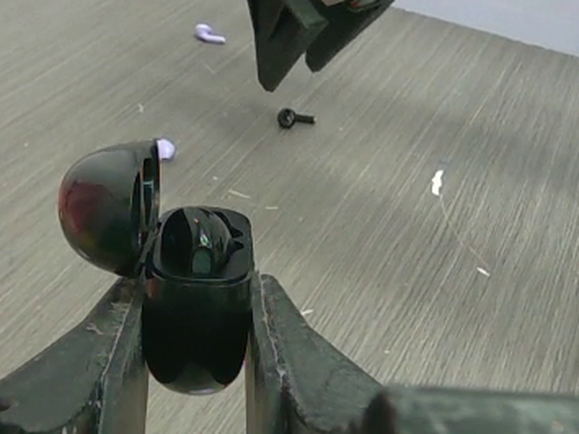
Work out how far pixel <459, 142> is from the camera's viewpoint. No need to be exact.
54 centimeters
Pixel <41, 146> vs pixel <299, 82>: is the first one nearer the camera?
yes
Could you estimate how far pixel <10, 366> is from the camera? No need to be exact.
33 centimeters
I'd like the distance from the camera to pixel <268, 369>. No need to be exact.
9 centimeters
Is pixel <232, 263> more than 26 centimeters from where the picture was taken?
no
